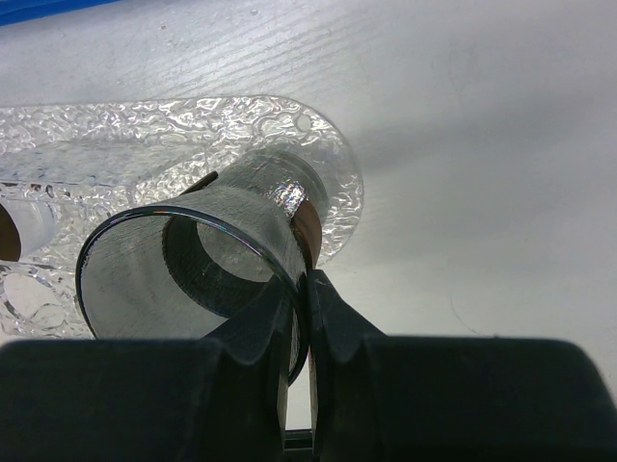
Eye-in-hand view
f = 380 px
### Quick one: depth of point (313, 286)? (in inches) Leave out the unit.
5

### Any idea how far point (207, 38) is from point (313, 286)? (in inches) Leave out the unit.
6

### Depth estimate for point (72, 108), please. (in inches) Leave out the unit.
9

